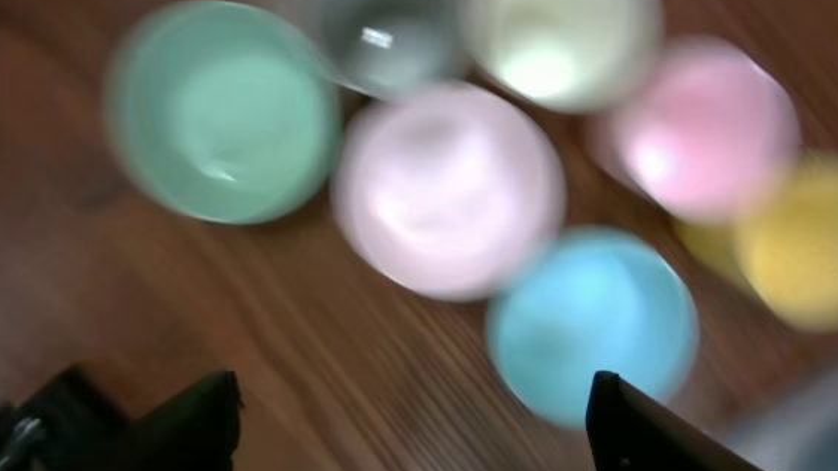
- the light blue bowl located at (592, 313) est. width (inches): 4.7
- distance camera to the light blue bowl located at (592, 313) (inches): 13.1
